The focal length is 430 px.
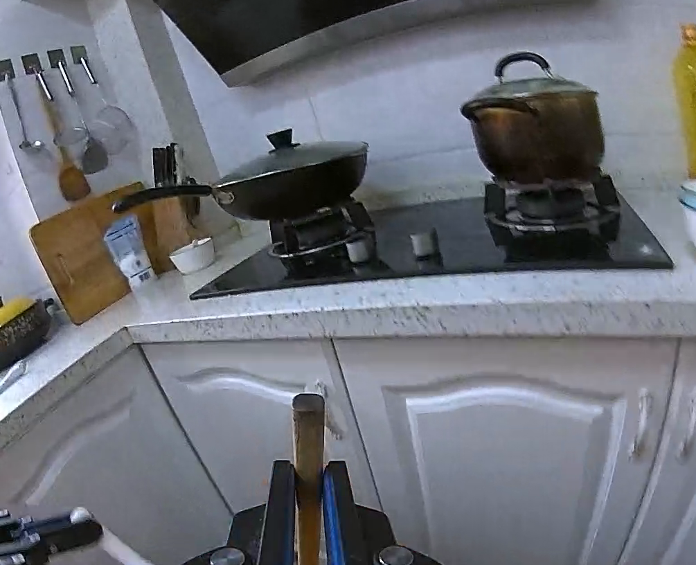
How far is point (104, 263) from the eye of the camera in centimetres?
96.9

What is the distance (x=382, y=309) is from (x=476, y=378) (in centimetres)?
14.7

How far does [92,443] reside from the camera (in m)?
0.651

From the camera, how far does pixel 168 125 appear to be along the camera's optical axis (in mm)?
1066

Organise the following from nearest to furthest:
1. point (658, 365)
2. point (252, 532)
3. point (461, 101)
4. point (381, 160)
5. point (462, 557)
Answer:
point (252, 532) → point (658, 365) → point (462, 557) → point (461, 101) → point (381, 160)

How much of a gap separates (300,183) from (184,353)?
36.6 cm

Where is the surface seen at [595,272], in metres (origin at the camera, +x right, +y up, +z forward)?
(0.283, 0.024, 0.431)

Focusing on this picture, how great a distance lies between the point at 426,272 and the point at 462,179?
0.511 metres

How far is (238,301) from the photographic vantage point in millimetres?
652

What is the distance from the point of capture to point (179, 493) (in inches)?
32.25

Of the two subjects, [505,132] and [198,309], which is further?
[198,309]

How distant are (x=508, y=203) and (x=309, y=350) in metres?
0.425

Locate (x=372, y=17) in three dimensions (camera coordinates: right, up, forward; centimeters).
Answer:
(6.7, 57.0, 78.4)

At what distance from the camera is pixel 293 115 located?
1063mm

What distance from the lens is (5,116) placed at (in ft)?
2.495

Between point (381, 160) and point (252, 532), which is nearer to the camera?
point (252, 532)

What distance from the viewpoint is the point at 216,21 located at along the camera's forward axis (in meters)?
0.840

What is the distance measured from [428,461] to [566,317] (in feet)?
1.043

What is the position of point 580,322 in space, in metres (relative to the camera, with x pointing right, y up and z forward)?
(0.238, -0.030, 0.391)

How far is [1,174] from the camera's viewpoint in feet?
2.782

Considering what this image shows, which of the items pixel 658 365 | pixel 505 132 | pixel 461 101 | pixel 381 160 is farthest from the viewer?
pixel 381 160

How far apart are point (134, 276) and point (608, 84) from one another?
1.205 meters

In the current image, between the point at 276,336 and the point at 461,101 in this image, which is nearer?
the point at 276,336
